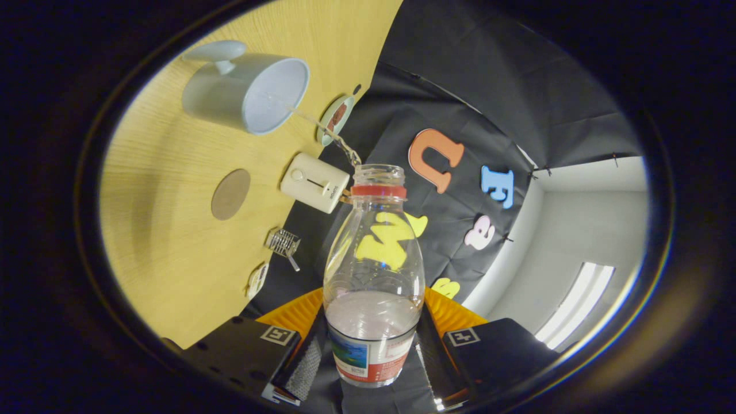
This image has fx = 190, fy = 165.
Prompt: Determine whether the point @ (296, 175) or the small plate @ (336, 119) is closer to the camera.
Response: the point @ (296, 175)

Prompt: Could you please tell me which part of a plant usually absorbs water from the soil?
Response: The roots

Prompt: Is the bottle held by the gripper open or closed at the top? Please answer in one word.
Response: Open

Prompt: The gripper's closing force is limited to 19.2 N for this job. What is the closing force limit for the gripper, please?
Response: 19.2 N

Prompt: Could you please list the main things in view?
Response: Bottle, mug, toaster, coaster, colourful letters, wooden table

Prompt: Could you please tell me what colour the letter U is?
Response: The letter U is orange.

